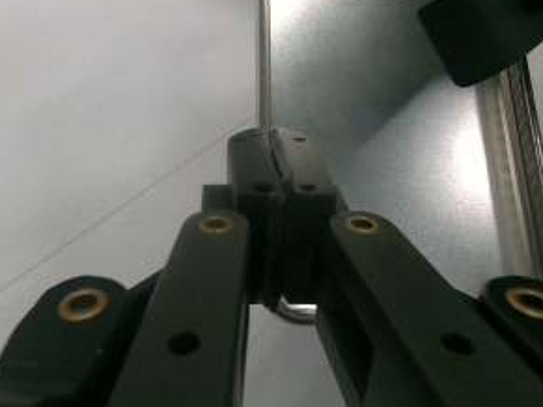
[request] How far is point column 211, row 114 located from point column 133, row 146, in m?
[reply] 0.055m.
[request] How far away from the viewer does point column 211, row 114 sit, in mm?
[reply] 253mm.
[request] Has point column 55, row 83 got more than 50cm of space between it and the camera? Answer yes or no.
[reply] No.
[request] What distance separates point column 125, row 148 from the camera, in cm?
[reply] 22.4cm.
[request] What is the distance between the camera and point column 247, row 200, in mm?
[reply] 86mm.
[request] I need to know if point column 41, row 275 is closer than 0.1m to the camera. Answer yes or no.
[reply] No.
